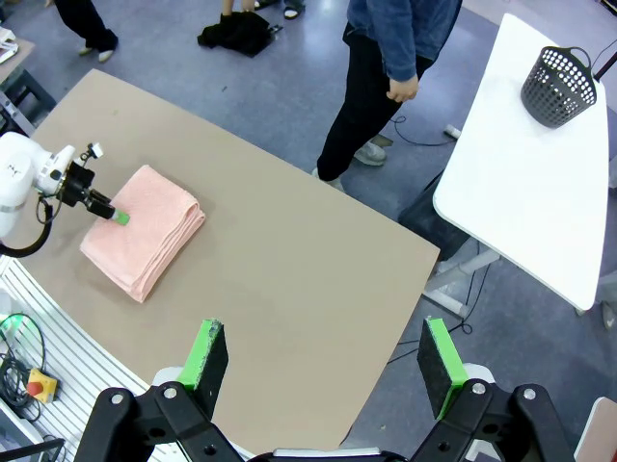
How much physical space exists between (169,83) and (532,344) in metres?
2.670

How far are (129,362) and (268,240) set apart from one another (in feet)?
1.352

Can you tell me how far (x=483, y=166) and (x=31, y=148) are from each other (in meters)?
1.091

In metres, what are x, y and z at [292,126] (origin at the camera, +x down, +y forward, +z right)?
(-0.622, 1.894, -0.097)

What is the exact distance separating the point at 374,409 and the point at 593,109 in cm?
166.3

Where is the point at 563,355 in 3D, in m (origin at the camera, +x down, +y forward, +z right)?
(0.689, 1.554, 1.469)

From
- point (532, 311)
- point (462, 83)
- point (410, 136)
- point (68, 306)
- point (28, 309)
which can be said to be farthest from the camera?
point (462, 83)

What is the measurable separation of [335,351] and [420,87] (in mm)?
1978

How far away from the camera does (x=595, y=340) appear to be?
5.209 feet

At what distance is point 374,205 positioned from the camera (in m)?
1.779

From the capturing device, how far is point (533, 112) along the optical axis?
3.093 feet

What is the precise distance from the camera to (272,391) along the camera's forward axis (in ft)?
2.151

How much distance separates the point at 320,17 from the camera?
224.7 cm

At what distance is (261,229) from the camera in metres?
0.763

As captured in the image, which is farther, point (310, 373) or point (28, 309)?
point (28, 309)

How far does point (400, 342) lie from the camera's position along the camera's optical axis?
157.6 centimetres

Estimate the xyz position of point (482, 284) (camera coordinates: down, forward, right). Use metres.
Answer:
(0.249, 1.662, 0.904)

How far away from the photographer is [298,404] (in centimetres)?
65.0

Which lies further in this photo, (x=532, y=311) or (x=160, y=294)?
(x=532, y=311)

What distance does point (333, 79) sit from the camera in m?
2.032

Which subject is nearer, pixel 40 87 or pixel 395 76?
pixel 395 76

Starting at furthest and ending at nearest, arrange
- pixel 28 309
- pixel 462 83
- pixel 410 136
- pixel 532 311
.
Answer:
pixel 462 83, pixel 410 136, pixel 532 311, pixel 28 309

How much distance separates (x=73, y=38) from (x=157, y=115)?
2.424 meters
